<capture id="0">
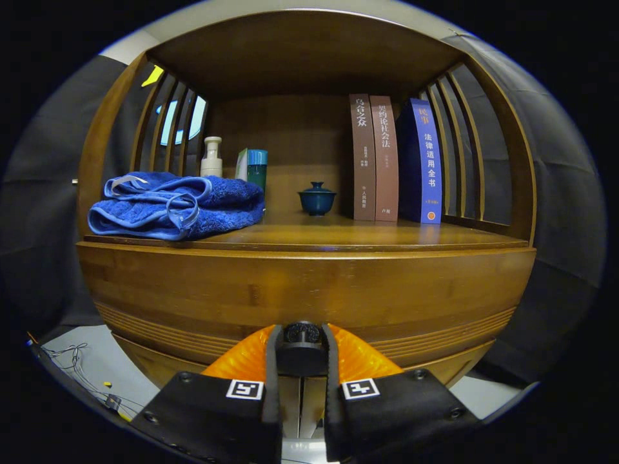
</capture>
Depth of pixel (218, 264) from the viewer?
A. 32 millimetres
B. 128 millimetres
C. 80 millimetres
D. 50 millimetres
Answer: B
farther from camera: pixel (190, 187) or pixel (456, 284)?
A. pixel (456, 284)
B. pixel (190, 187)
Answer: B
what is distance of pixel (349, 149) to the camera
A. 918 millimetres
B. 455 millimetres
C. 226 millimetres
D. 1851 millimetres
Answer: B
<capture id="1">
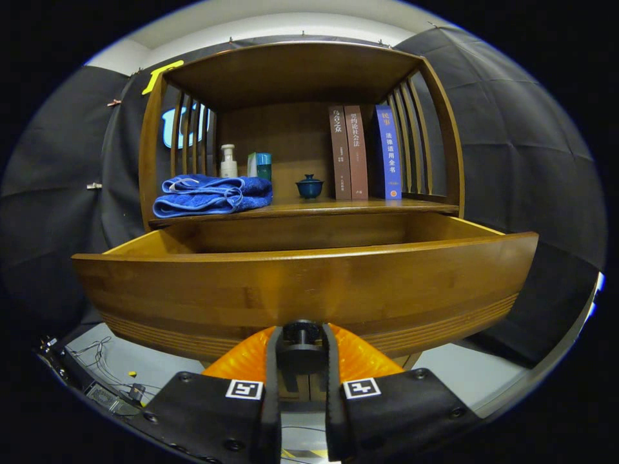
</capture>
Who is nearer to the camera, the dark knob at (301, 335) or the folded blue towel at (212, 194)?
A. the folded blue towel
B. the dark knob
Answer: B
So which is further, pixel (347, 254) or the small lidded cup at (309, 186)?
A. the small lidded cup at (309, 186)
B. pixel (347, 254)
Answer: A
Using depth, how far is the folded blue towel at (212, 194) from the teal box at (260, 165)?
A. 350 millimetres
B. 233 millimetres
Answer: B
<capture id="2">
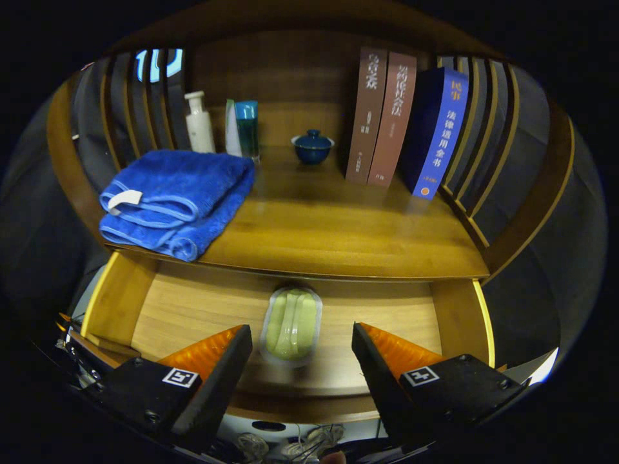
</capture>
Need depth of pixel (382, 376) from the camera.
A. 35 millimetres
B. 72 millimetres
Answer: B
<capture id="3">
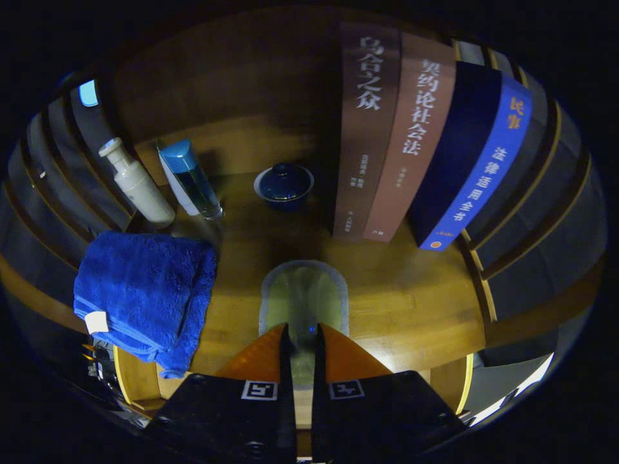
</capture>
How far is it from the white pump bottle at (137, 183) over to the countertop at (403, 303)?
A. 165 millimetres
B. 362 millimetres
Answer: B
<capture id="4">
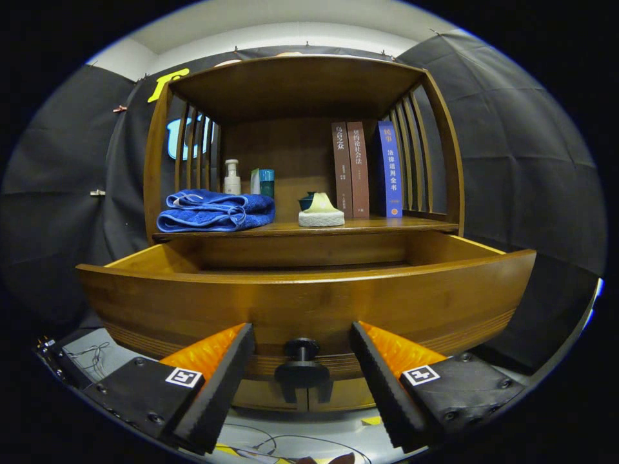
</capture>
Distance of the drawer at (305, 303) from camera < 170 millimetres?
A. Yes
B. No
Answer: A
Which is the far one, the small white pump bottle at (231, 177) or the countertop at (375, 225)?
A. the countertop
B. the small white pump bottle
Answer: B
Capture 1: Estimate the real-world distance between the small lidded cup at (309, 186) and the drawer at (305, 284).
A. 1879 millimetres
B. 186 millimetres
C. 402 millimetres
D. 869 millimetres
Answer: C
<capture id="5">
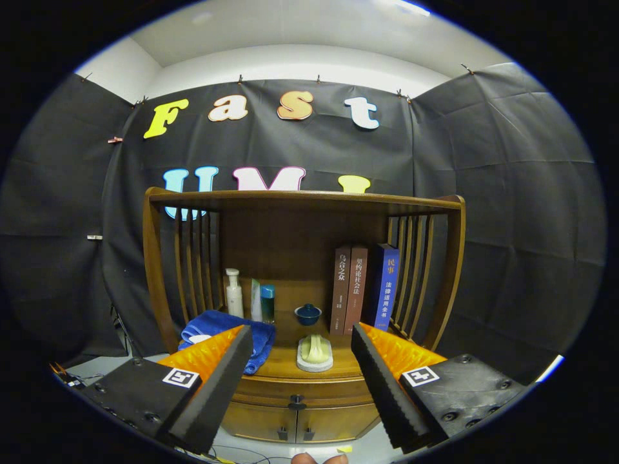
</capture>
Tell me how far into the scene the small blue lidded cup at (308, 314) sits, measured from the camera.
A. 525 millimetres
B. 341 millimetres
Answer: A
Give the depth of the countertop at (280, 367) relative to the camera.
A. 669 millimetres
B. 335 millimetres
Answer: B
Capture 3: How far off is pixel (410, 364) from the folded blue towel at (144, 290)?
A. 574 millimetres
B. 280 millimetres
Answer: B
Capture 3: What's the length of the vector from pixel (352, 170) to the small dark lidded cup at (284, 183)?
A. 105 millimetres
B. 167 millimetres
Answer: A
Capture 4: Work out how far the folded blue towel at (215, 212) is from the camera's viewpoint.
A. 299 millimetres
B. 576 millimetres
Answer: A
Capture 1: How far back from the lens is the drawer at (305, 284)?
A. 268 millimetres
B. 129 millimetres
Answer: B
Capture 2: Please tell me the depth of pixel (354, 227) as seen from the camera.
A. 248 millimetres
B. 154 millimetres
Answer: A
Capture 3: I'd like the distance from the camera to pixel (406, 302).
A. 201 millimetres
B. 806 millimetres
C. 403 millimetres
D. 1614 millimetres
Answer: A
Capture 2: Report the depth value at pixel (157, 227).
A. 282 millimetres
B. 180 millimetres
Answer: B
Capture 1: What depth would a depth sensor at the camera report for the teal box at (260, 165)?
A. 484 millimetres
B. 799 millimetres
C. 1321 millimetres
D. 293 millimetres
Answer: A
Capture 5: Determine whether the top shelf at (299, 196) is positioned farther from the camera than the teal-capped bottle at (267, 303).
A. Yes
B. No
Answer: B
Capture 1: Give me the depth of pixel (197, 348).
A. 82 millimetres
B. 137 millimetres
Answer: B
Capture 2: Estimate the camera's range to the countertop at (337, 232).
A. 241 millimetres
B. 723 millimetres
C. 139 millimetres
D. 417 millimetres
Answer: A
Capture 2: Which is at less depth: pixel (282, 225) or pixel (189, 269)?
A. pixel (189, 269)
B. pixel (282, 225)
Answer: B
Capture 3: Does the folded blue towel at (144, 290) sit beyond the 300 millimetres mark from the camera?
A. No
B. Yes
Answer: A
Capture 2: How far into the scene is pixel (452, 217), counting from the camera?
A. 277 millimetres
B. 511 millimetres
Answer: A
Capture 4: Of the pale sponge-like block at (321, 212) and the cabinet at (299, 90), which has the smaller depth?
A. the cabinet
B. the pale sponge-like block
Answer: B
